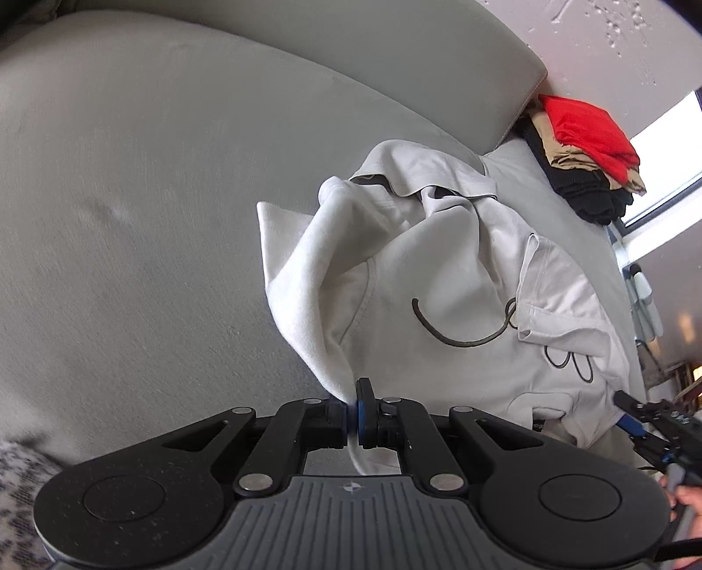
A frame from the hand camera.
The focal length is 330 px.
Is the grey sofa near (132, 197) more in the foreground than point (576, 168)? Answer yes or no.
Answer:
yes
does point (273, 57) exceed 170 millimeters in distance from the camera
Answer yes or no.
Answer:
yes
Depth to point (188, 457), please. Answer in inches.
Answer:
2.5
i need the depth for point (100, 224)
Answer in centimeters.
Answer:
15.7
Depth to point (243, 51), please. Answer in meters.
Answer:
0.329
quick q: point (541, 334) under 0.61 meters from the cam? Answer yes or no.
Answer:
yes
